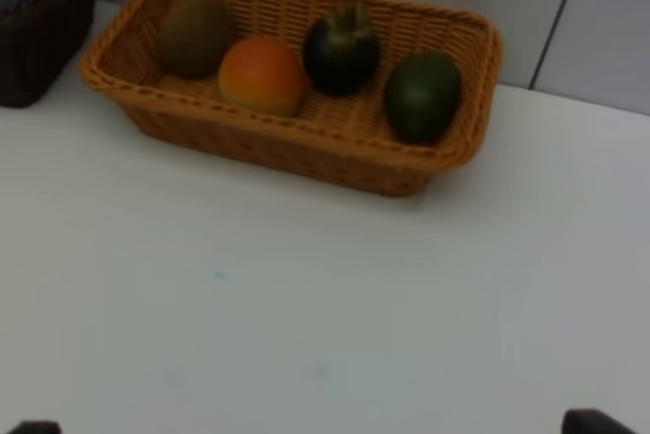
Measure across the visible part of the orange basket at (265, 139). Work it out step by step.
Real size ≈ 29.2 cm
Edge pixels: (98, 37), (488, 116)
Apparent size = √((488 - 98)² + (116 - 37)²) = 398 px
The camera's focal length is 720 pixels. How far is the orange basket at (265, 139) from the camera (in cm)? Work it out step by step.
Distance from the camera = focal length · real size / apparent size = 720 · 29.2 / 398 = 52.8 cm
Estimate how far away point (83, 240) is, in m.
0.51
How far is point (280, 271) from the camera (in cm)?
50.4
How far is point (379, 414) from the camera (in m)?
0.44
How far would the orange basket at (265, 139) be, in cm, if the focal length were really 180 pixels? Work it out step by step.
Distance from the camera = focal length · real size / apparent size = 180 · 29.2 / 398 = 13.2 cm
